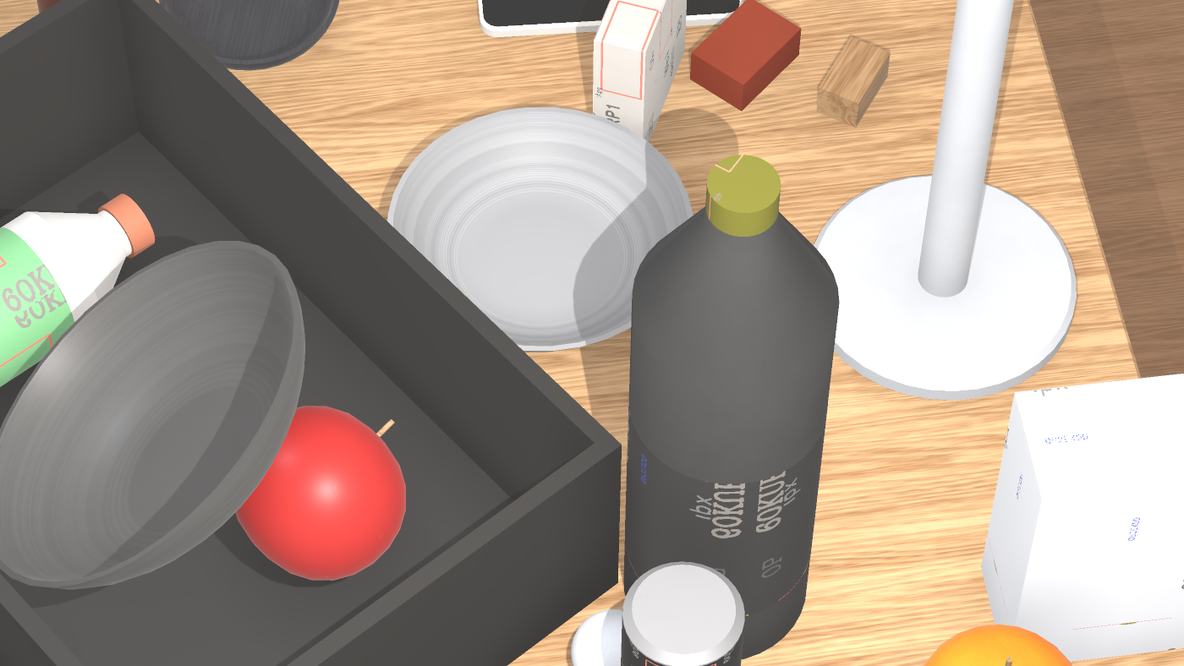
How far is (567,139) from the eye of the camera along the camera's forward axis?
5.784ft

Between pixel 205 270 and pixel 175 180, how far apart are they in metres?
0.164

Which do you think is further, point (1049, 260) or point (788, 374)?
point (1049, 260)

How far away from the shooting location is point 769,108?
1801 millimetres

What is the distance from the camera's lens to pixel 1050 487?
148.5cm

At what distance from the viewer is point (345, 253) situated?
164.6cm

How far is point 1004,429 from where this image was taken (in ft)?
5.522

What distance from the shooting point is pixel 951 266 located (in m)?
1.692

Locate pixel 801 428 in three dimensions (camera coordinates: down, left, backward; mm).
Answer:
(41, -90, -1464)

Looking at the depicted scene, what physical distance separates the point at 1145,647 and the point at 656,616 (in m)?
0.274

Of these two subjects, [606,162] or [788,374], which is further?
[606,162]

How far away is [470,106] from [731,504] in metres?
0.386

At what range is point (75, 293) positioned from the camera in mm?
1663

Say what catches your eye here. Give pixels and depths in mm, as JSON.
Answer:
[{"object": "bottle", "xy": [731, 398], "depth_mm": 1425}]

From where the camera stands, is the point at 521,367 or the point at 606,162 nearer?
the point at 521,367

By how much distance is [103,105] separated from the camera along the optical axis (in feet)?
5.737

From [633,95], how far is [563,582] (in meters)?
0.285

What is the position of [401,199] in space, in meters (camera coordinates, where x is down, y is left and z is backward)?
(-0.068, 0.097, -1.728)
